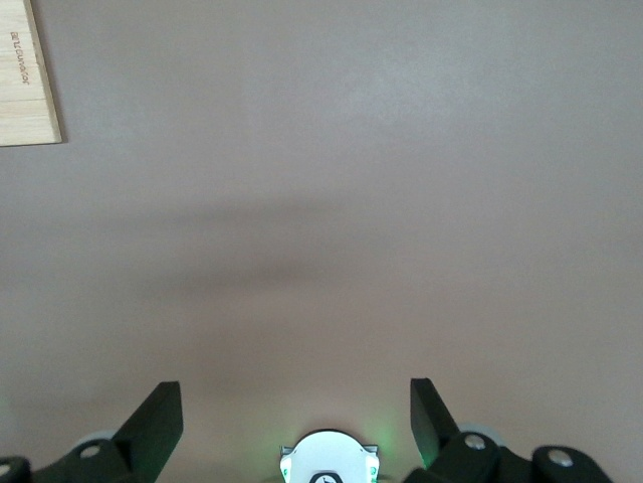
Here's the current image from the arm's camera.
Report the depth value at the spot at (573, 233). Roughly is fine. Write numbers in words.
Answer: sixty-two centimetres
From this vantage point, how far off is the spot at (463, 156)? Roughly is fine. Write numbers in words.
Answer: sixty centimetres
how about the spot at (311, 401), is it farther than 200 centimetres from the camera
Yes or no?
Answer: no
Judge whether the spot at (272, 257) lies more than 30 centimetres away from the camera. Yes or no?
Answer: yes
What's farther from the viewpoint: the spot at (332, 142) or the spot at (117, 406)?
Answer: the spot at (117, 406)
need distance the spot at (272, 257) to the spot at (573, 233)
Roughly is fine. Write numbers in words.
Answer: forty-nine centimetres
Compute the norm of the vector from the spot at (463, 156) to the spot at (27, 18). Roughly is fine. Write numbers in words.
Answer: sixty-six centimetres
